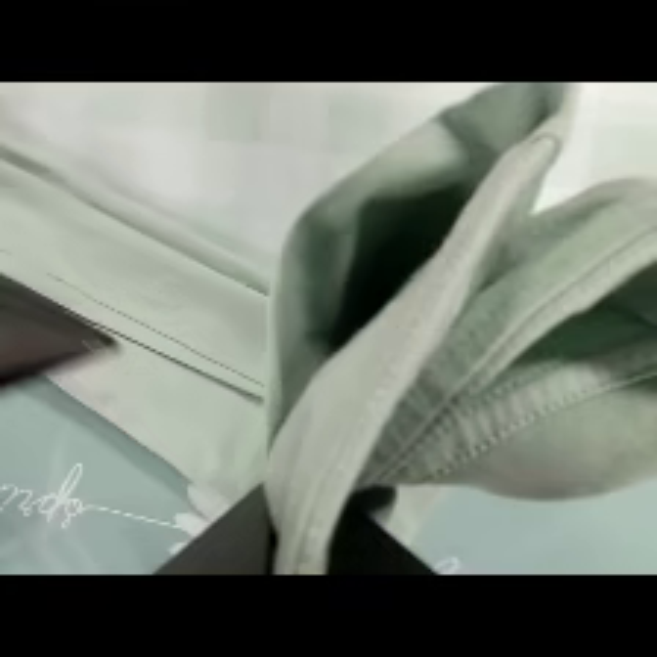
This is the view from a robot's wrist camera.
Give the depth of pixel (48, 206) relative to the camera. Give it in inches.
about 18.3 in
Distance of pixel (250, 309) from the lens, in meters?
about 0.442 m
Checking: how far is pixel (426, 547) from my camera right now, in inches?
about 16.8 in
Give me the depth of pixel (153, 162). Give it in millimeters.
about 457 mm
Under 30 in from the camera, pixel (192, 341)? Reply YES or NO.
YES
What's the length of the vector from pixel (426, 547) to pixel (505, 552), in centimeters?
about 4.8 cm
